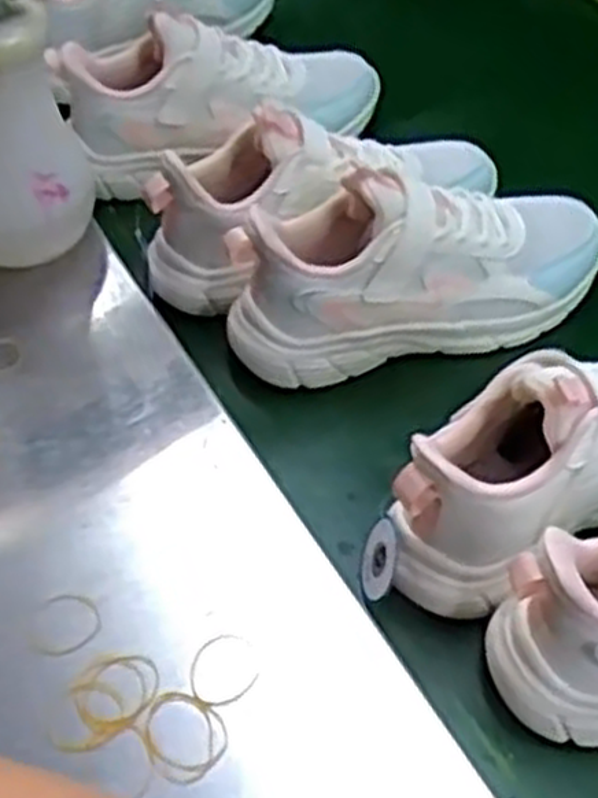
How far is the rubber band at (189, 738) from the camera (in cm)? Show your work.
Edges: (182, 692), (183, 785)
Real size ≈ 4.5 cm
Size in pixels = √((183 - 182)² + (785 - 692)²) = 93 px
Focal length ≈ 1050 px
Distance = focal length · real size / size in pixels = 1050 · 4.5 / 93 = 50.8 cm
